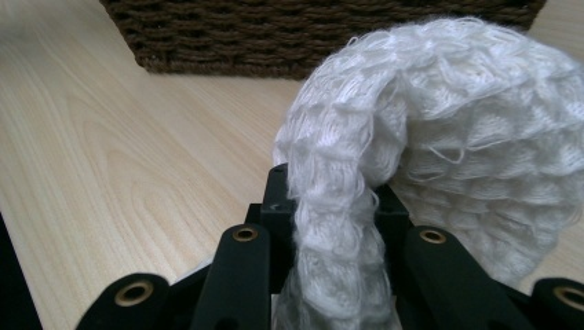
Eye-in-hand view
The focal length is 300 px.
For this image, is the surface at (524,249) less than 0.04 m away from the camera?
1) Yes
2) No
2
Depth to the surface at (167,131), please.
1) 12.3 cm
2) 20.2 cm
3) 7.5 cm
2
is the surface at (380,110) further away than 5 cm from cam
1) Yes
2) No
1
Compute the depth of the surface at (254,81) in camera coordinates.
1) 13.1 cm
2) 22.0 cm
2
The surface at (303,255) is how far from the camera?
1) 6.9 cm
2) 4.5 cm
1
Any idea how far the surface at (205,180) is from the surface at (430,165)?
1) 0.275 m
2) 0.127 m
2
